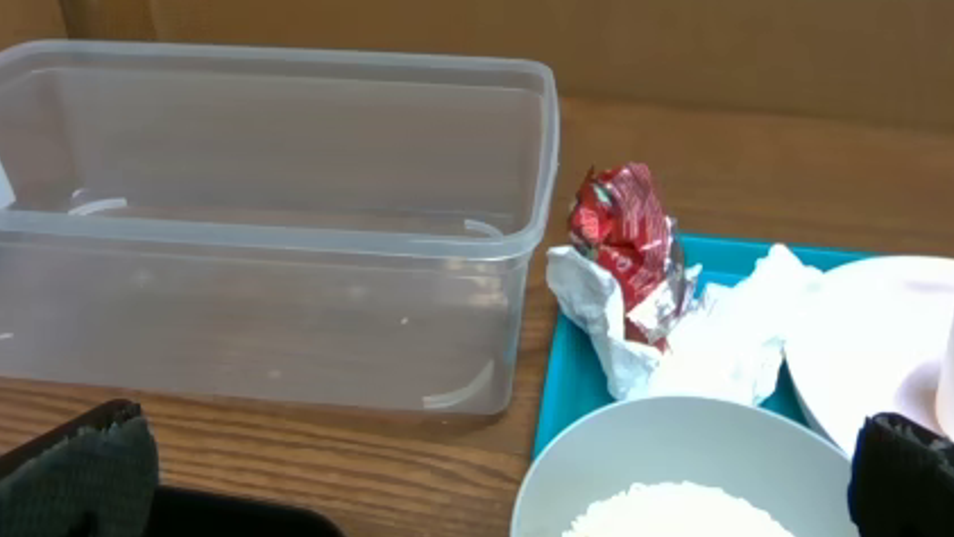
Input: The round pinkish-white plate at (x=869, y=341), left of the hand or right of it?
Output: right
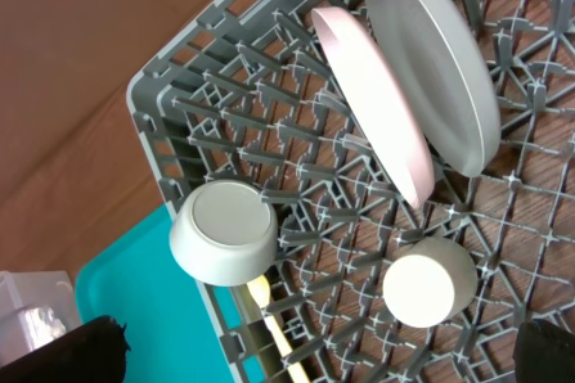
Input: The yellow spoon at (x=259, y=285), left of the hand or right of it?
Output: left
